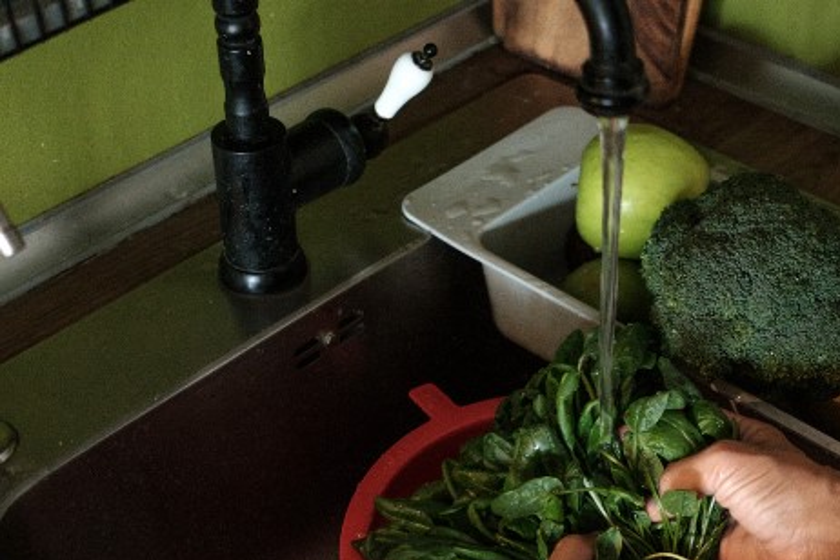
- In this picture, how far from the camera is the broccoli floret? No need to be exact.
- Approx. 1.1 m.
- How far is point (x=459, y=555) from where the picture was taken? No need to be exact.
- Approx. 1.1 m.
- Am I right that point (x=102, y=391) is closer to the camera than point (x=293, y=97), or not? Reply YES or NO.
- YES.
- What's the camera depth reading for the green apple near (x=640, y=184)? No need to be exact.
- Approx. 1.2 m.
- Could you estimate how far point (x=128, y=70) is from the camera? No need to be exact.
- Approx. 1.3 m.
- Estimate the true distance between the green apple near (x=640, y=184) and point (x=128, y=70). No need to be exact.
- Approx. 0.3 m.
